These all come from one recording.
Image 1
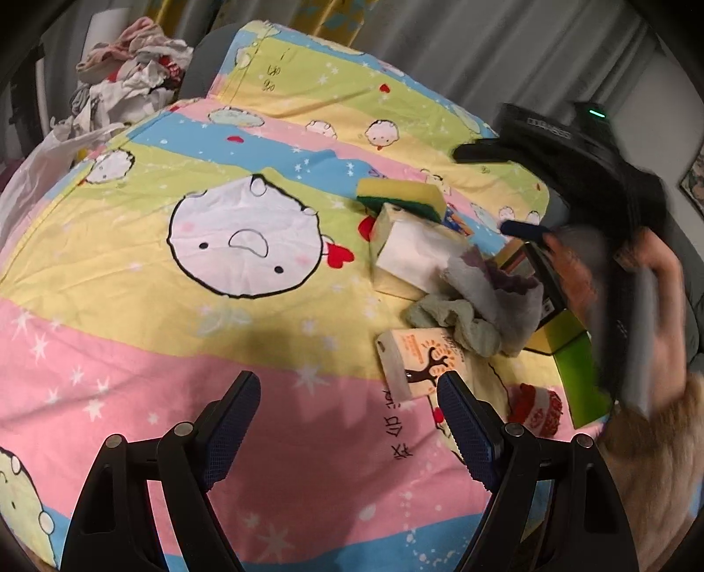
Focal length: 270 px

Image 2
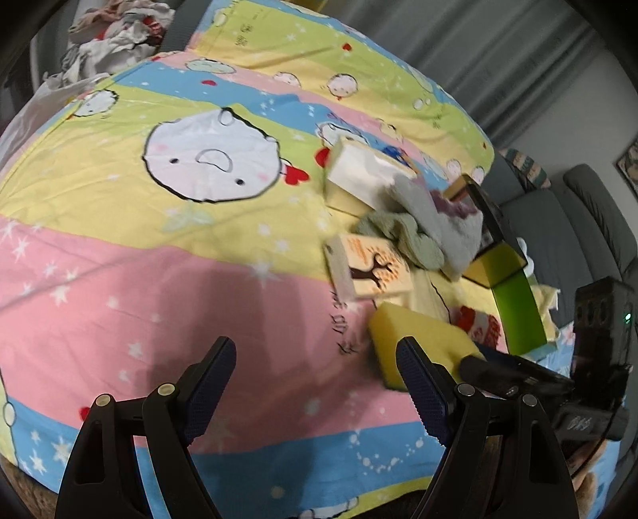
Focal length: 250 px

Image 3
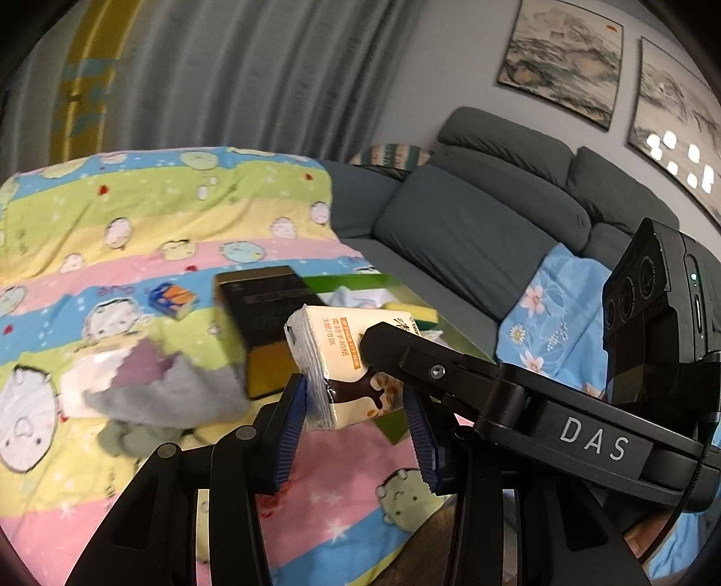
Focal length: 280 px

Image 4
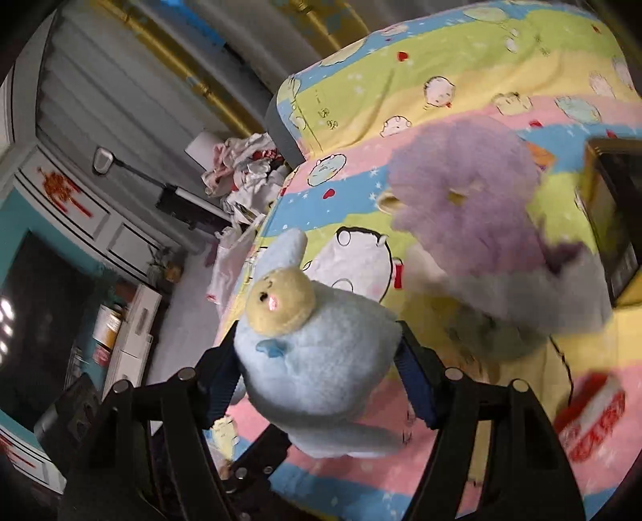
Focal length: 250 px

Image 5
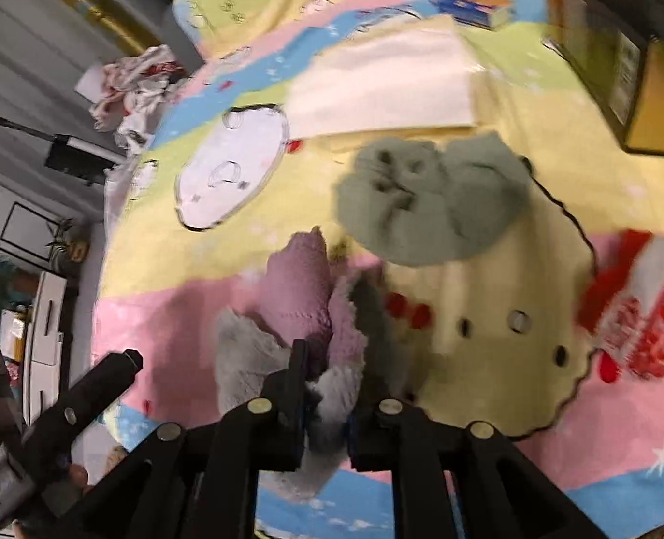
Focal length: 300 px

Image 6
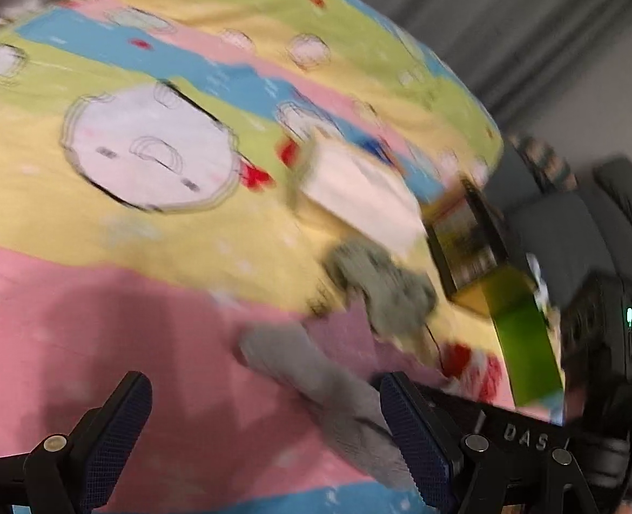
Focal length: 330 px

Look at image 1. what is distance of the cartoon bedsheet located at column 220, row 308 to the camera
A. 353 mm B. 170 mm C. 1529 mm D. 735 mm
B. 170 mm
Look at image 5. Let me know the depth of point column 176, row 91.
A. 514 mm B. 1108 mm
A. 514 mm
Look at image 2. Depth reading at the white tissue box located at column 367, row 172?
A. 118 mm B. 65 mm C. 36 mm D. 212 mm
D. 212 mm
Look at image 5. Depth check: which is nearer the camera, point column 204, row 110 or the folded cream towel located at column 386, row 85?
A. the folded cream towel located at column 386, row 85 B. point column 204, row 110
A. the folded cream towel located at column 386, row 85
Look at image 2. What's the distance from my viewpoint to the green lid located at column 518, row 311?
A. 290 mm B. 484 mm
A. 290 mm
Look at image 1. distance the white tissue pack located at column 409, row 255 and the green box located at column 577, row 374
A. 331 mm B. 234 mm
A. 331 mm
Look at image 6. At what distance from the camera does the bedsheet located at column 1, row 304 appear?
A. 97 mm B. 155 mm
A. 97 mm
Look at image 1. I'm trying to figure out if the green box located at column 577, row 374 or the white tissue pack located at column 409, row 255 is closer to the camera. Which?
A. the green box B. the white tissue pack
B. the white tissue pack
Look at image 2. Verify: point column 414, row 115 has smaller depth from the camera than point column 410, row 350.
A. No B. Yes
A. No
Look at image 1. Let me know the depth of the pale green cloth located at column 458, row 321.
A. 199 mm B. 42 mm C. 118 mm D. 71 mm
A. 199 mm
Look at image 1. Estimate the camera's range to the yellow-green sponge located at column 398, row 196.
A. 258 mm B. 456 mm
A. 258 mm
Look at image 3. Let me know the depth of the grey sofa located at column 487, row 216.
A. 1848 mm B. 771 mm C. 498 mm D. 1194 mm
B. 771 mm
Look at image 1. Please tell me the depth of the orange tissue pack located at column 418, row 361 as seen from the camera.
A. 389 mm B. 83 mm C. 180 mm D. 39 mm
C. 180 mm
